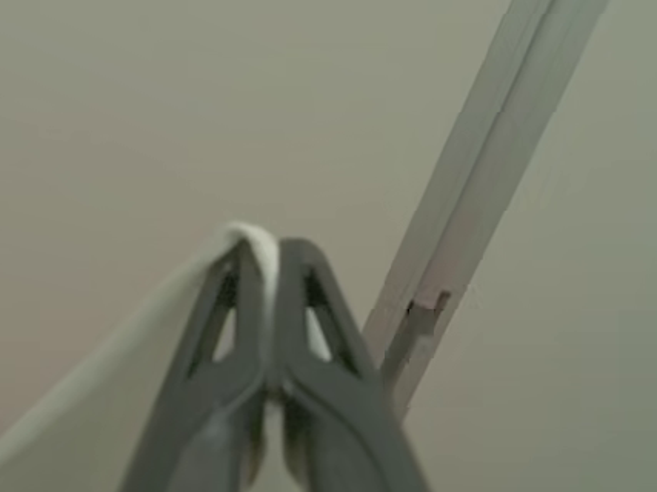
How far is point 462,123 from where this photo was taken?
1.357 feet

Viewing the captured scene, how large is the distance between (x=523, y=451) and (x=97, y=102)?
389 mm

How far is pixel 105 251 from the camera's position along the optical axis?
0.358m

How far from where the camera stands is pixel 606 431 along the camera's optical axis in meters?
0.584

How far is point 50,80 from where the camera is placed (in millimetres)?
313

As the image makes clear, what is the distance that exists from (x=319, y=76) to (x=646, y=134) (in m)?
0.229

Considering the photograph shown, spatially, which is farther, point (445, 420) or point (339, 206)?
point (445, 420)

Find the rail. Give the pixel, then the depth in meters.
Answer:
(531, 37), 0.407 meters

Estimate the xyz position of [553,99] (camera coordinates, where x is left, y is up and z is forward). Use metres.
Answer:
(-0.126, 0.083, 0.432)

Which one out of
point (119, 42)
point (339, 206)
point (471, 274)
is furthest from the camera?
point (471, 274)

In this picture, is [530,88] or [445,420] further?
[445,420]

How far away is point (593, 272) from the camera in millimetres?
509

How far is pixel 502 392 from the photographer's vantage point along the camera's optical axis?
524mm

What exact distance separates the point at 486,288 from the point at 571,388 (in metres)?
0.122

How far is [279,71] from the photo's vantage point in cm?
35.5

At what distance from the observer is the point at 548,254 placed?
1.594ft

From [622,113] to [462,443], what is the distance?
238mm

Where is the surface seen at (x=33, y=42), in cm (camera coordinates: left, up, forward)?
(12.4, 8.5, 30.3)
